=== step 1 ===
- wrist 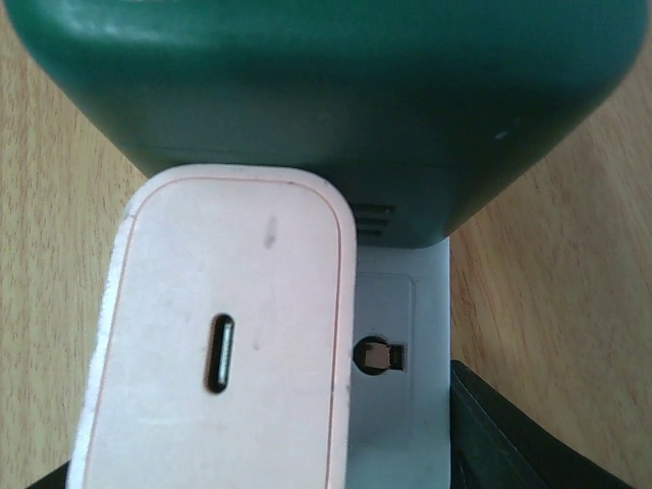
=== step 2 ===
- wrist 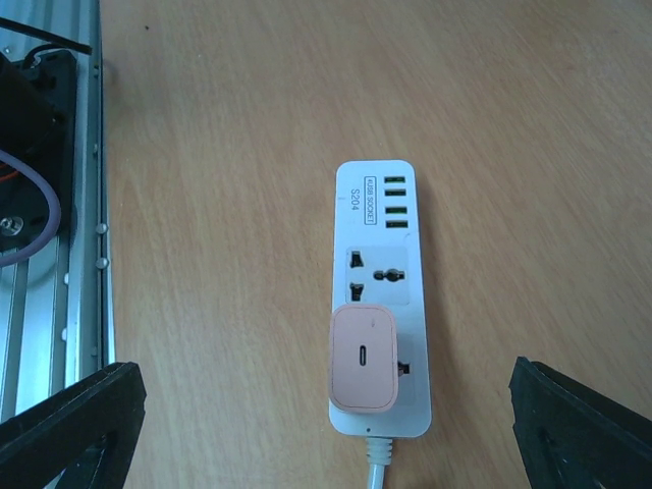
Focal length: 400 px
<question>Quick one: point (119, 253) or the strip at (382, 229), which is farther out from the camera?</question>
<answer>point (119, 253)</answer>
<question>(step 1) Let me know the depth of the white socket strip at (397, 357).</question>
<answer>8.3 cm</answer>
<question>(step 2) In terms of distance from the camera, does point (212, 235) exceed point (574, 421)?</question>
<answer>yes</answer>
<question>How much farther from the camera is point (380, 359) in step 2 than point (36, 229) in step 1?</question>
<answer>2.9 cm</answer>
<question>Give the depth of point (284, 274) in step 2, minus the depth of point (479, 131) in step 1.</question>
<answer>22.0 cm</answer>
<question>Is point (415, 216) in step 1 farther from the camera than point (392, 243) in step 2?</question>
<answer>no</answer>
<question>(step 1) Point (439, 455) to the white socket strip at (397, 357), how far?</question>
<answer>2.3 cm</answer>
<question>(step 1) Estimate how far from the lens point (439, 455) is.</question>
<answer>6.2 cm</answer>
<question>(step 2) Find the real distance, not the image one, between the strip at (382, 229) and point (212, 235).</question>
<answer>12.0 cm</answer>
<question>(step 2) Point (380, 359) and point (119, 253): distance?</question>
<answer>20.8 cm</answer>
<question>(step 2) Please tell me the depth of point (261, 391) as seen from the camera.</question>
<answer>22.8 cm</answer>
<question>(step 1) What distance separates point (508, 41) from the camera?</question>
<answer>3.1 cm</answer>
